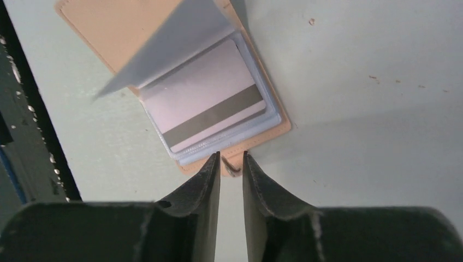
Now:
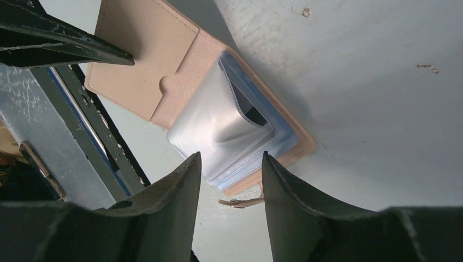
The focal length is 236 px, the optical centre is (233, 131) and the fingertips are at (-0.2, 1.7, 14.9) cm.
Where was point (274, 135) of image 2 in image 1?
[262, 111]
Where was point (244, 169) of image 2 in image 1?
[220, 143]
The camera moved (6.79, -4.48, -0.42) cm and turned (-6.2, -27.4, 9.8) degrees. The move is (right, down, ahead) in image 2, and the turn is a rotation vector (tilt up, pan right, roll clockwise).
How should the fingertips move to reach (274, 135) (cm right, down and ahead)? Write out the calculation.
Match in image 1: (262, 111)
Lens distortion: small
Without the rotation = (262, 111) rotated by (6.2, 27.4, -9.8) degrees = (388, 61)
Parallax in x = 388 − 274 = 114 px
Pixels from centre = 388 − 233 = 155 px
Depth = (focal length × move right − pixels from centre × move ahead) ÷ parallax = (236 × 6.79 − 155 × (-0.42)) ÷ 114 = (1602.44 − (-65.1)) ÷ 114 = 1667.54 ÷ 114 = 14.6 cm
Right of the camera = (x − centre x) × depth ÷ focal length = (274 − 233) × 14.6 ÷ 236 = 2.5 cm
Down from the camera = (y − centre y) × depth ÷ focal length = (135 − 131) × 14.6 ÷ 236 = 0.2 cm
Offset = (right, down, depth) − fingertips = (2.5, 0.2, 14.6) − (-0.2, 1.7, 14.9) = (2.7, -1.5, -0.3) cm
Would closing now pinch that exact spot? maybe
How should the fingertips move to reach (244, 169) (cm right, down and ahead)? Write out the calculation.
Match in image 1: (220, 143)
Lens distortion: small
Without the rotation = (220, 143) rotated by (6.2, 27.4, -9.8) degrees = (339, 109)
Parallax in x = 339 − 244 = 95 px
Pixels from centre = 339 − 233 = 106 px
Depth = (focal length × move right − pixels from centre × move ahead) ÷ parallax = (236 × 6.79 − 106 × (-0.42)) ÷ 95 = (1602.44 − (-44.52)) ÷ 95 = 1646.96 ÷ 95 = 17.3 cm
Right of the camera = (x − centre x) × depth ÷ focal length = (244 − 233) × 17.3 ÷ 236 = 0.8 cm
Down from the camera = (y − centre y) × depth ÷ focal length = (169 − 131) × 17.3 ÷ 236 = 2.8 cm
Offset = (right, down, depth) − fingertips = (0.8, 2.8, 17.3) − (-0.2, 1.7, 14.9) = (1.0, 1.1, 2.4) cm
Would closing now pinch that exact spot? no
